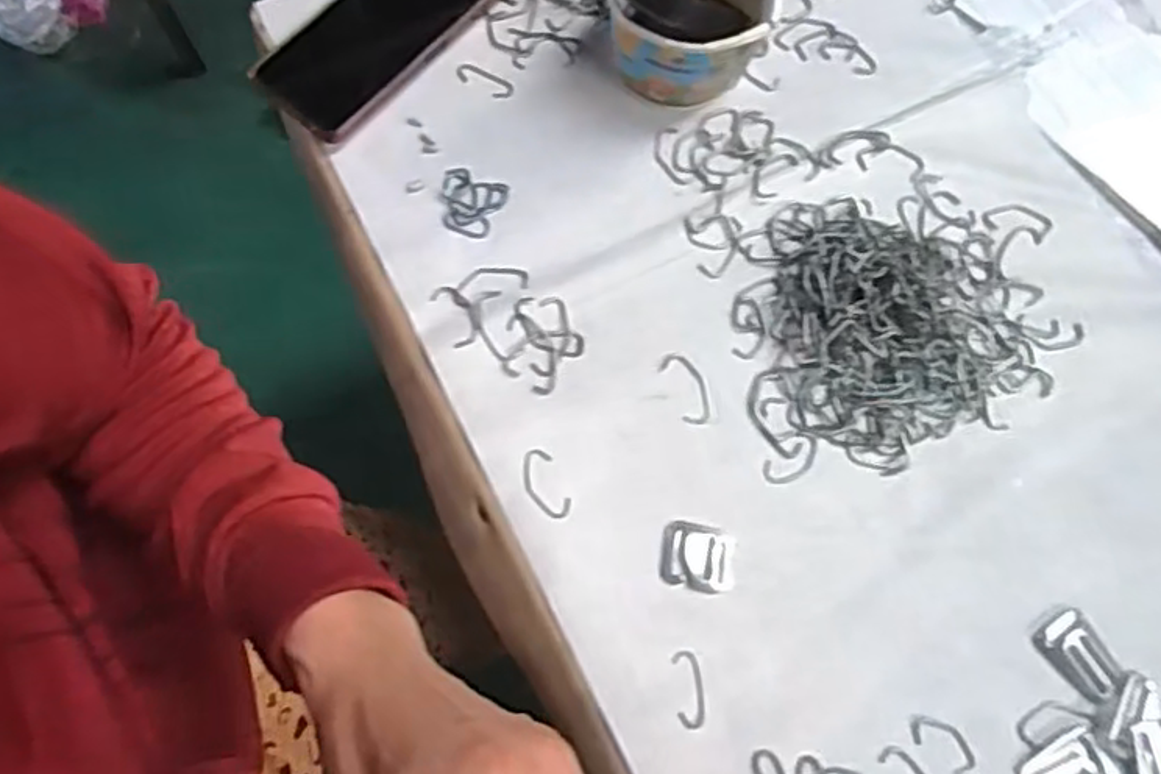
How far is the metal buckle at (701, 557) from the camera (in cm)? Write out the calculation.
Edge pixels: (697, 522), (697, 593)
Real size ≈ 3.6 cm
Size in pixels = 593 - 522 = 71 px
Focal length ≈ 900 px
Distance = focal length × real size / size in pixels = 900 × 3.6 / 71 = 45.6 cm
